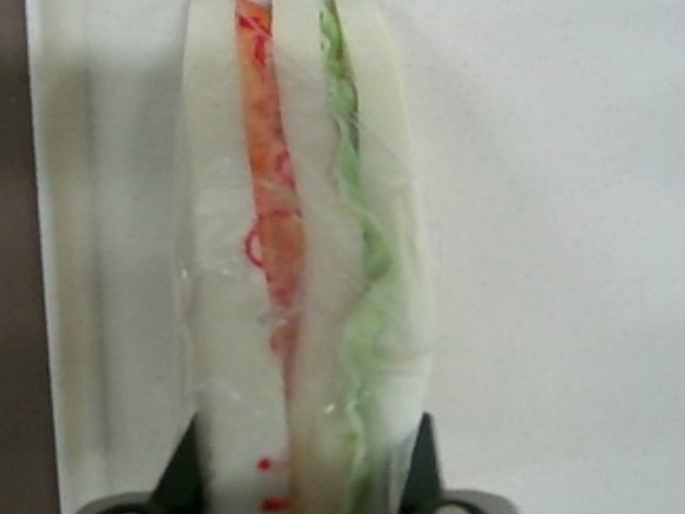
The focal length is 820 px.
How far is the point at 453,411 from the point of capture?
255mm

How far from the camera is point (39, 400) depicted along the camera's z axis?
0.25m

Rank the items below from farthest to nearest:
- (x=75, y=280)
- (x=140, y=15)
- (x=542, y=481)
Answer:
(x=542, y=481), (x=75, y=280), (x=140, y=15)

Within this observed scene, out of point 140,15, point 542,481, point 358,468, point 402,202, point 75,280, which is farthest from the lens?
point 542,481

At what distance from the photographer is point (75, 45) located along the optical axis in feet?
0.71

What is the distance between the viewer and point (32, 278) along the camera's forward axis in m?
0.24

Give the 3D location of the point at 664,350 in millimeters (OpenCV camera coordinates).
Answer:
(101, 29, 252)

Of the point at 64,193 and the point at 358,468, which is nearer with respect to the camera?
the point at 358,468

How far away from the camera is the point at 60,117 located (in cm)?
22.3

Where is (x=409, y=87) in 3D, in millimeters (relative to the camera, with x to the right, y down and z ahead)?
(19, -47, 224)

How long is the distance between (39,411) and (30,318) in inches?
1.13

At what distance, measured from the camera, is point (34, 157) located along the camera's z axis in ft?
0.74

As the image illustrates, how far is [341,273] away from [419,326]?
18 mm

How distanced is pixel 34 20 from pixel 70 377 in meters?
0.10

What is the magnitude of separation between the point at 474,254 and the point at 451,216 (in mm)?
14

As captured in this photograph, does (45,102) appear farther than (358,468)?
Yes

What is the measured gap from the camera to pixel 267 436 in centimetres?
13.7

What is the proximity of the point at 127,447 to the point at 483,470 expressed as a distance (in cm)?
10.8

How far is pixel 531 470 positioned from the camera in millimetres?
263

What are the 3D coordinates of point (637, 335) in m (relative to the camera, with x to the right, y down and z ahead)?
(0.092, 0.024, 0.250)

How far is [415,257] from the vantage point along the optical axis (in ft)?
0.52

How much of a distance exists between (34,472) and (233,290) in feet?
0.46

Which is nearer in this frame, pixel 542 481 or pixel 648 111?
pixel 648 111
